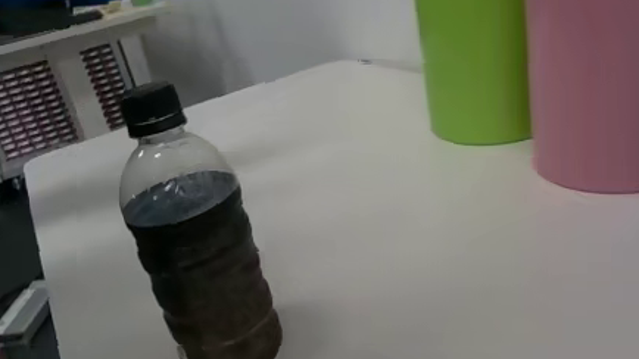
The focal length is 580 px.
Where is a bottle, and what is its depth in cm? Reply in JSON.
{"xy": [187, 217], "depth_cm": 31.0}
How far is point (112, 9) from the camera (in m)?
1.616
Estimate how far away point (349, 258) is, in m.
0.475
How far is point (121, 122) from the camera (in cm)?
340.0
